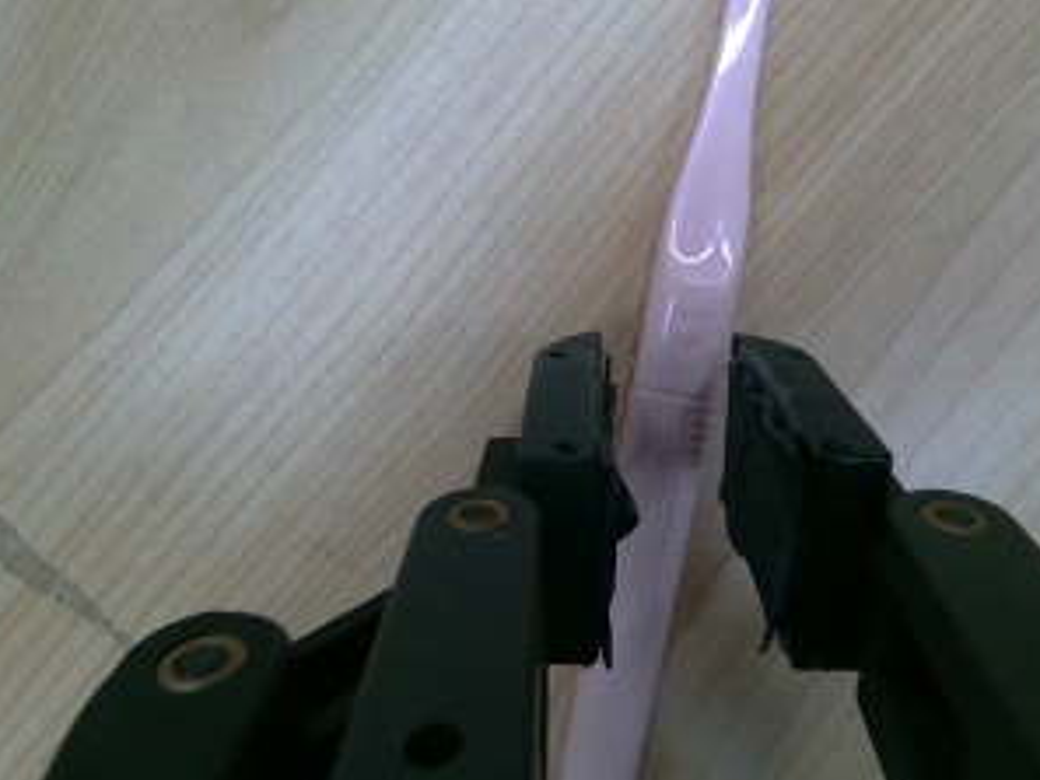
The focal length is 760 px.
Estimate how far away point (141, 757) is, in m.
0.050
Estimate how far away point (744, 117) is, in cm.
10.8
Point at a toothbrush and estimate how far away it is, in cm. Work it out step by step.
Pixel: (702, 239)
Edge pixels: (631, 381), (711, 396)
Size in pixels = sqrt((711 - 631)**2 + (396 - 381)**2) = 81 px
True size ~ 1.1 cm
Distance = focal length * true size / size in pixels = 760 * 1.1 / 81 = 10.3 cm
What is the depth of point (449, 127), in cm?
10.8
